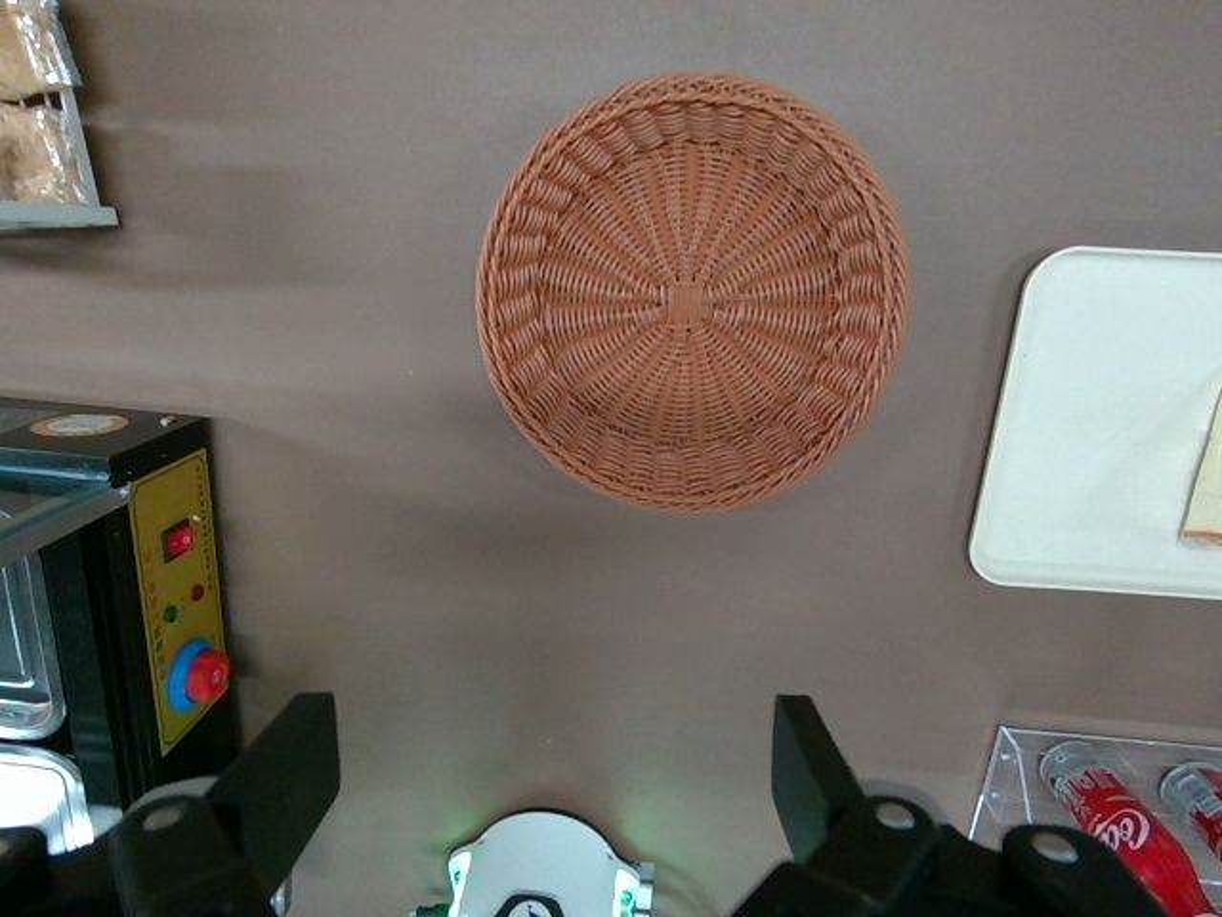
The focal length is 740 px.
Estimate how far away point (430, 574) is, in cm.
64.2
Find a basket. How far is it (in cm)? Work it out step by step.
Pixel: (694, 266)
Edge pixels: (692, 75), (692, 509)
Span in pixels = 509 - 75 = 434 px
Real span: about 29.0 cm
Depth = focal length * real span / span in pixels = 740 * 29.0 / 434 = 49.4 cm
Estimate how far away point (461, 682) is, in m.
0.674
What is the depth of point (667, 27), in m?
0.505
